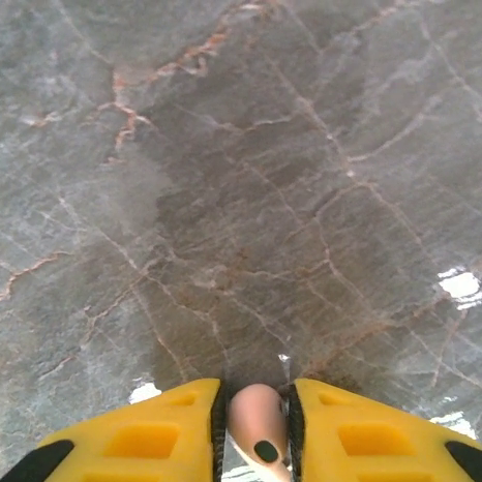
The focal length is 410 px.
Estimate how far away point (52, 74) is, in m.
0.07
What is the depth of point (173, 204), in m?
0.08
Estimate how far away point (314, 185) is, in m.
0.07
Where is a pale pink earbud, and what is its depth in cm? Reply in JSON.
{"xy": [255, 416], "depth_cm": 8.6}
